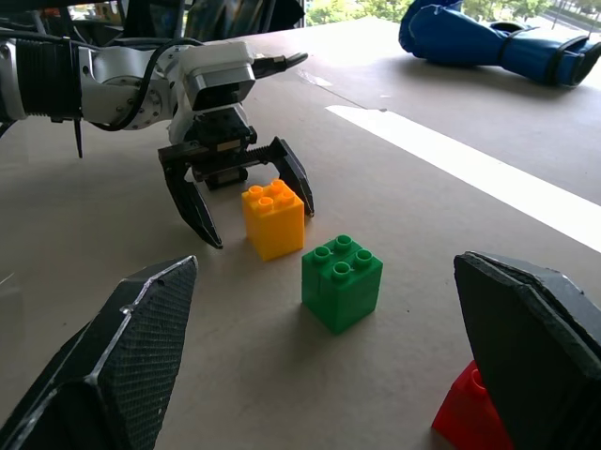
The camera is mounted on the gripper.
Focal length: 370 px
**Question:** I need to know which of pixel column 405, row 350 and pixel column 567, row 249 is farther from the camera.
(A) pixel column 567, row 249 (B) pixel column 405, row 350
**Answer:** A

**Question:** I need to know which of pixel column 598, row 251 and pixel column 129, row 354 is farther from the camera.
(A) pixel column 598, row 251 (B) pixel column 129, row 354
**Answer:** A

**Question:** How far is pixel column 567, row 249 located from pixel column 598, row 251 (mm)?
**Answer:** 19 millimeters

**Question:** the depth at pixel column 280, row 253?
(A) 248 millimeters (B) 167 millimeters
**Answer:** A

